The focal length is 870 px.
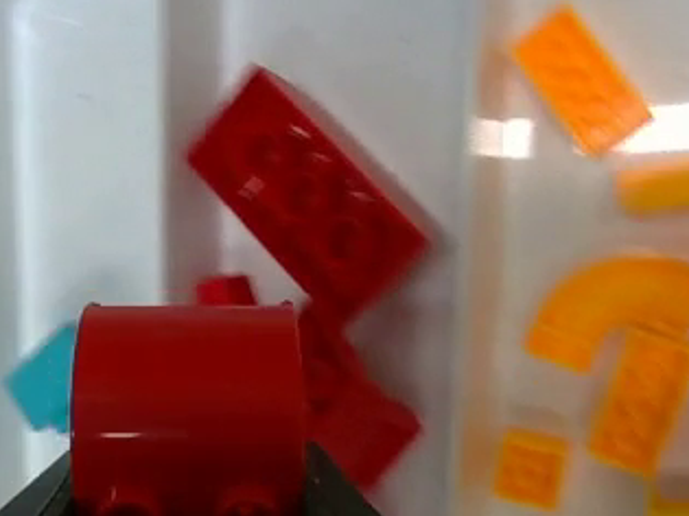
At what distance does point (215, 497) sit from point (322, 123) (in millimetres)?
124

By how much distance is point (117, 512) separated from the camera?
11.3 cm

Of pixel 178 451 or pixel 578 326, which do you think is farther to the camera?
pixel 578 326

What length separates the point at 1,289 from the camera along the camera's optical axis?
277mm

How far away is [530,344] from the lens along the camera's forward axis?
0.216 m

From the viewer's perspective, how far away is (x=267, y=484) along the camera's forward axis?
118 millimetres

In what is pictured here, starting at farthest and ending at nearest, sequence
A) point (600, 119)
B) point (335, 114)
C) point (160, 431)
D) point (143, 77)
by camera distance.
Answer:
1. point (143, 77)
2. point (335, 114)
3. point (600, 119)
4. point (160, 431)

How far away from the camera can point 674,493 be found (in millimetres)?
209

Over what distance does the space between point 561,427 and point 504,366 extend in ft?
0.066

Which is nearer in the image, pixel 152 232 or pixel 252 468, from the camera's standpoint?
pixel 252 468

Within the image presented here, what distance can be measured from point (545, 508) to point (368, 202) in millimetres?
86

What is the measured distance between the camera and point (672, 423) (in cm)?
20.6

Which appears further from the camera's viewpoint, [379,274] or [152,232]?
[152,232]

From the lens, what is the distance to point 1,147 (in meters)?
0.277

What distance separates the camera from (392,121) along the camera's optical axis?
0.232 metres

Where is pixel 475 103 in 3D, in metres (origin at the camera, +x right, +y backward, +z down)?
(0.029, -0.209, -0.035)

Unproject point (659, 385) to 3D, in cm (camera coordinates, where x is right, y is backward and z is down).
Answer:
(7.1, -20.4, 2.9)

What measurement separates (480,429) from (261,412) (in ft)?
0.386

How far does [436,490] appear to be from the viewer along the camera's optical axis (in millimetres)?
232

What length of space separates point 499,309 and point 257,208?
0.067m

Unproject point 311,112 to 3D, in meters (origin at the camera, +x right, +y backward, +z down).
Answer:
(-0.009, -0.226, -0.037)

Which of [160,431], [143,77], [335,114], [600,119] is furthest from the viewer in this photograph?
[143,77]

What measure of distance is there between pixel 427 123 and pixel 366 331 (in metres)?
0.056
